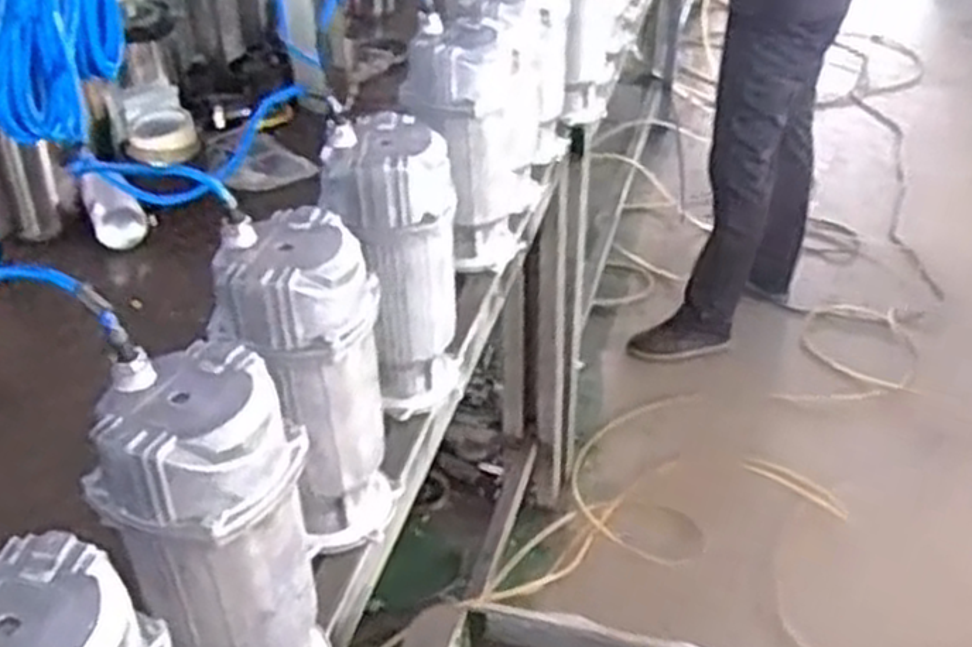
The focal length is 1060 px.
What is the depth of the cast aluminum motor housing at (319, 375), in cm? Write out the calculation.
Opposite edges: (291, 208), (321, 554)
True size: about 30.9 cm
Apparent size = sqrt((321 - 291)^2 + (554 - 208)^2) = 347 px
Distance = focal length * true size / apparent size = 1060 * 30.9 / 347 = 94.4 cm
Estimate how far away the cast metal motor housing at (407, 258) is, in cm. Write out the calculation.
Opposite edges: (372, 114), (432, 411)
True size: about 31.6 cm
Apparent size = sqrt((432 - 372)^2 + (411 - 114)^2) = 303 px
Distance = focal length * true size / apparent size = 1060 * 31.6 / 303 = 110.5 cm
